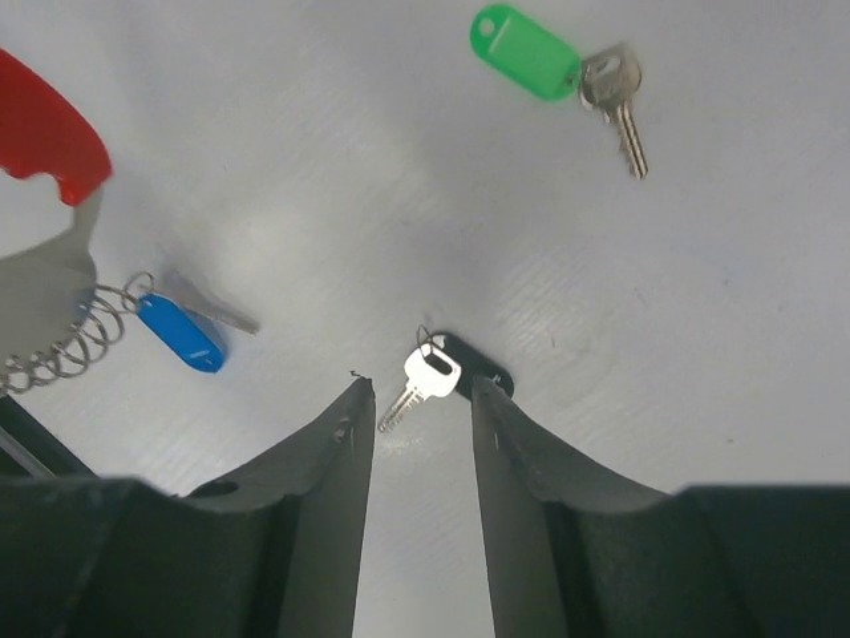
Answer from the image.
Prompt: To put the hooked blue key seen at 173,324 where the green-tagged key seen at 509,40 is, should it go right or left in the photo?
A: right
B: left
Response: A

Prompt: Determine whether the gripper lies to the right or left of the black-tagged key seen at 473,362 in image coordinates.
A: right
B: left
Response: B

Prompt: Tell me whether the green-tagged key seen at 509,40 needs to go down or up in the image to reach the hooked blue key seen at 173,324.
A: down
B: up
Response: A

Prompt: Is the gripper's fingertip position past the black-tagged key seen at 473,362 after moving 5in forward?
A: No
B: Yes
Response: B

